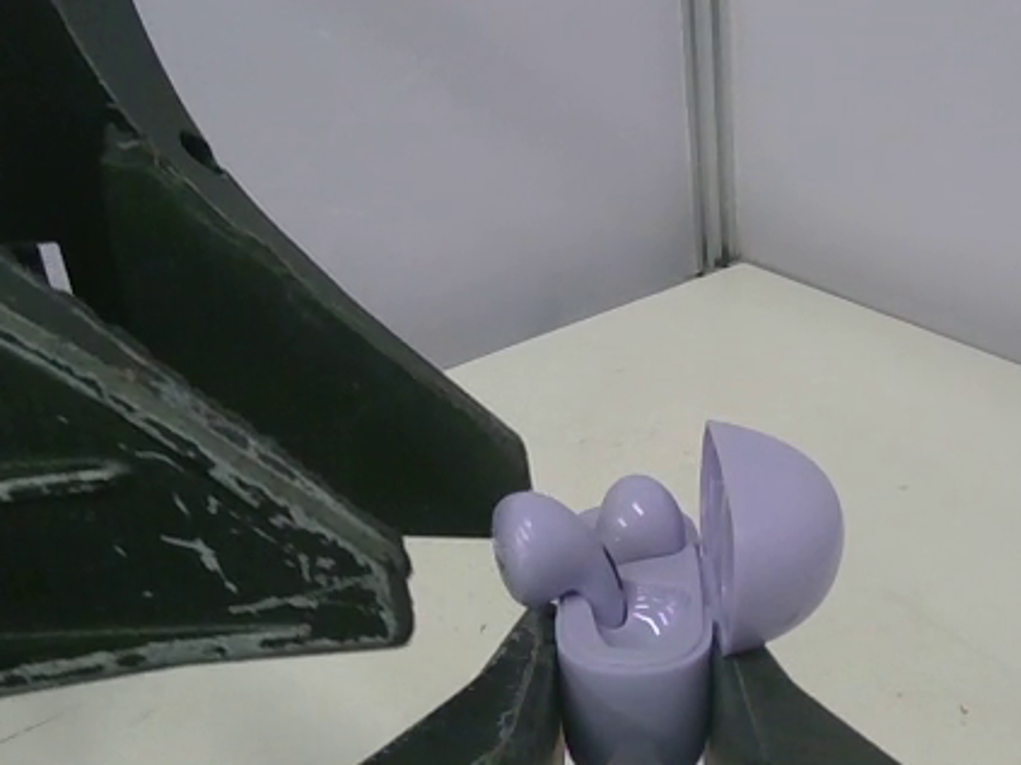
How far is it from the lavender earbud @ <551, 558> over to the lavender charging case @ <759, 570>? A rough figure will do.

In the real scene, the lavender earbud @ <551, 558> and the lavender charging case @ <759, 570> are separated by 1 inch, point to point.

